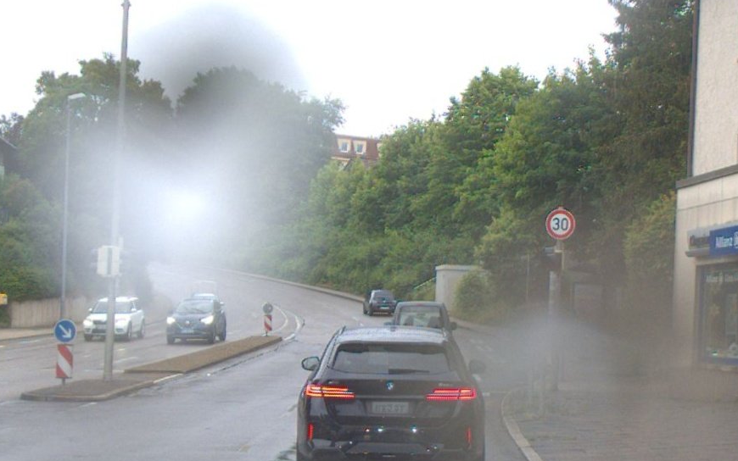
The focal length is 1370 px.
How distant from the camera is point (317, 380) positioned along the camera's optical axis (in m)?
12.5

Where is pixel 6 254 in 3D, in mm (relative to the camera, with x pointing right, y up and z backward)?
(-16177, -1057, -61666)

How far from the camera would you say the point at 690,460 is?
578 inches

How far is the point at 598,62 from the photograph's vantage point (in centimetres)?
5835

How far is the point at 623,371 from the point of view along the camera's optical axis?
33700 mm

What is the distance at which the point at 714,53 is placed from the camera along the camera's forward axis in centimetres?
3010

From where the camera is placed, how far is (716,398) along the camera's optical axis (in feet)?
72.9

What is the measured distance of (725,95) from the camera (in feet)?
96.3

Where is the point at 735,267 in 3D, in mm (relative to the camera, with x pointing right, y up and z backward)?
(6829, -649, -25375)

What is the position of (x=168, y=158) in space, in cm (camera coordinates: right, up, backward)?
(-1155, 390, -7979)

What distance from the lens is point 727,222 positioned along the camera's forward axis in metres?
22.8

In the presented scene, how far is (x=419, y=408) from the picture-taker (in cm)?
1243
